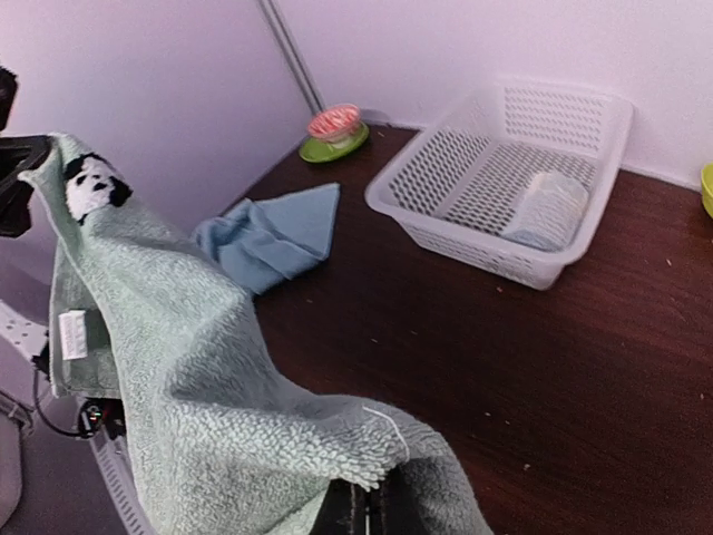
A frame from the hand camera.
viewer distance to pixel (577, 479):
0.262 m.
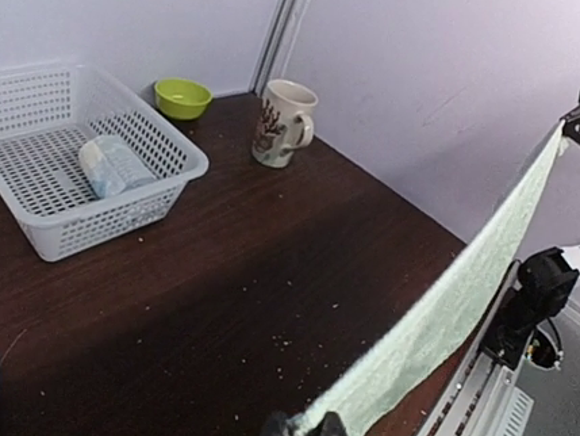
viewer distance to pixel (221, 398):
0.445 m.
